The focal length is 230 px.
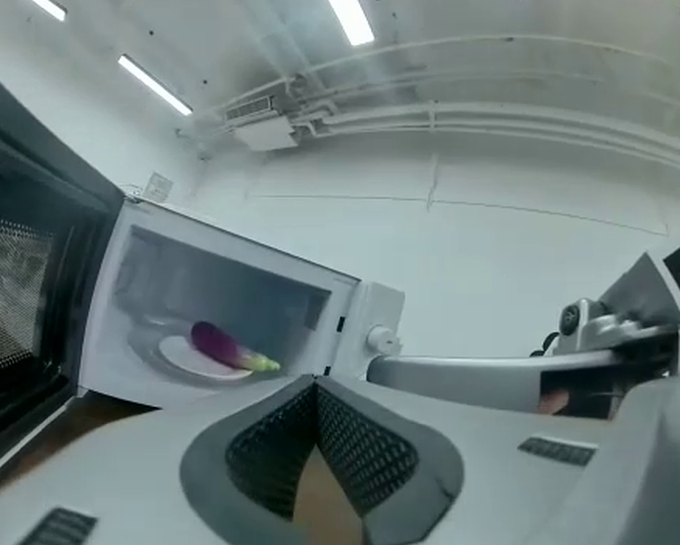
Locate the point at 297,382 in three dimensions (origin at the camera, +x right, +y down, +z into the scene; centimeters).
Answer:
(-1.9, 5.0, 10.0)

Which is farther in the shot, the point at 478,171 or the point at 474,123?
the point at 478,171

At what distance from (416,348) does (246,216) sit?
266.7 cm

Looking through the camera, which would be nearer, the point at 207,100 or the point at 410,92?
the point at 410,92

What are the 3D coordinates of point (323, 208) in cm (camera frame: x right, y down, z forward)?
(-17.8, -71.7, 256.4)

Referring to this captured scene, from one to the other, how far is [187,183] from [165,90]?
79.34 inches

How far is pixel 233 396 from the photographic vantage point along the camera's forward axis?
8.2 cm

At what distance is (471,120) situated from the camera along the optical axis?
5.567ft

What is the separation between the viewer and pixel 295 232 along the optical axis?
2625 millimetres

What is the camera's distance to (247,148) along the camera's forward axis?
353.3 centimetres

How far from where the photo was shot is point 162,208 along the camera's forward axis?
21.3 centimetres

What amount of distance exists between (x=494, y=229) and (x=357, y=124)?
5.503ft

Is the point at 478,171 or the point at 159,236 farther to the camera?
the point at 478,171

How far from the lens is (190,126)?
308.9 centimetres

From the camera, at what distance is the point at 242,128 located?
2662 millimetres

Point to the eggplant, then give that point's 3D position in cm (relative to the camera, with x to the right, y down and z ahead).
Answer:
(222, 348), at (-18.1, 12.2, 33.3)

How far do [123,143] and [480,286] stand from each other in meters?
5.05

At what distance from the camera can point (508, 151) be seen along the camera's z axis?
6.361ft
